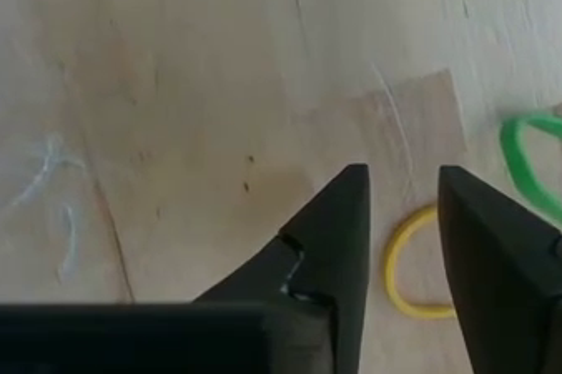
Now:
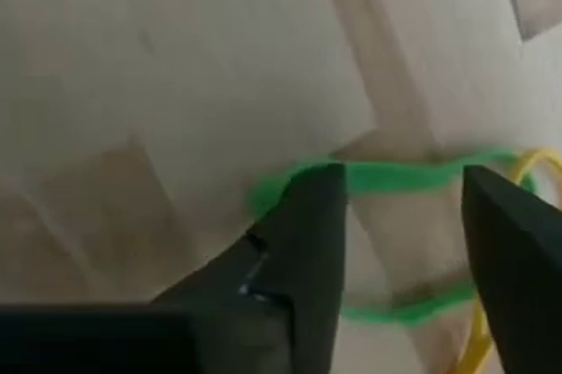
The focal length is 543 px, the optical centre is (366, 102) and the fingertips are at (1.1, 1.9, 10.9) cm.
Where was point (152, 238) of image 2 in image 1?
[445, 140]
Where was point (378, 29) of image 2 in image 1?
out of view
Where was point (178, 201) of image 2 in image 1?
[464, 120]
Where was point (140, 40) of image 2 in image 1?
[461, 8]
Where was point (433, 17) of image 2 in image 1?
out of view
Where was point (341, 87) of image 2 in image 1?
out of view
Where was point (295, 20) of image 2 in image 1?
[547, 13]
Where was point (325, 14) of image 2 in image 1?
out of view
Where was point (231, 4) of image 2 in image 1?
out of view
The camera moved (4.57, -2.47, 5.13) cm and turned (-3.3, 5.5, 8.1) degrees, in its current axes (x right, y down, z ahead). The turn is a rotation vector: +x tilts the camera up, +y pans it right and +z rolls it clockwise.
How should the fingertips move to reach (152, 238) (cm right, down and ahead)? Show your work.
In image 1: (445, 140)
Lens distortion: small
Corrected for the turn = (445, 140) rotated by (3.3, -5.5, -8.1) degrees = (395, 101)
Disparity in x = 395 - 152 = 243 px
Pixels from centre = 395 - 366 = 29 px
Depth = (focal length · move right - pixels from centre · move ahead) / disparity = (543 · 4.57 - 29 · 5.13) / 243 = (2481.51 - 148.77) / 243 = 2332.74 / 243 = 9.6 cm
Right of the camera = (x - centre x) · depth / focal length = (152 - 366) · 9.6 / 543 = -3.8 cm
Down from the camera = (y - centre y) · depth / focal length = (238 - 102) · 9.6 / 543 = 2.4 cm
From the fingertips = (right, down, depth) - fingertips = (-3.8, 2.4, 9.6) - (1.1, 1.9, 10.9) = (-4.9, 0.5, -1.3) cm
Would closing now pinch that exact spot? maybe
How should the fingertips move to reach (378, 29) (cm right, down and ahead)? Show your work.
In image 1: out of view, so can't triangulate
Depth ≈ 11.3 cm
Right of the camera = (x - centre x) · depth / focal length = (378 - 366) · 11.3 / 543 = 0.2 cm
Down from the camera = (y - centre y) · depth / focal length = (29 - 102) · 11.3 / 543 = -1.5 cm
From the fingertips = (right, down, depth) - fingertips = (0.2, -1.5, 11.3) - (1.1, 1.9, 10.9) = (-0.9, -3.4, 0.4) cm
Would closing now pinch that exact spot? no
